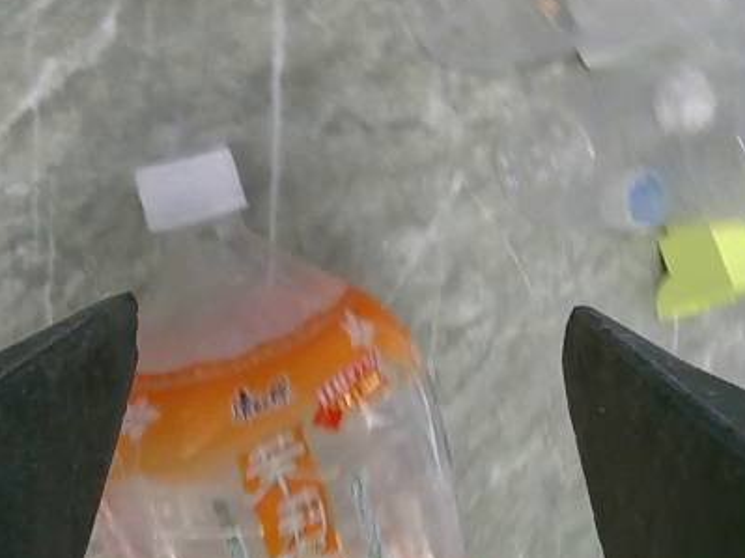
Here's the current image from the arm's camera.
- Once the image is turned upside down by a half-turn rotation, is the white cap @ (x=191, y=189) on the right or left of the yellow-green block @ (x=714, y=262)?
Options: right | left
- right
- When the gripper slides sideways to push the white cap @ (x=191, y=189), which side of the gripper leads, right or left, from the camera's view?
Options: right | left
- left
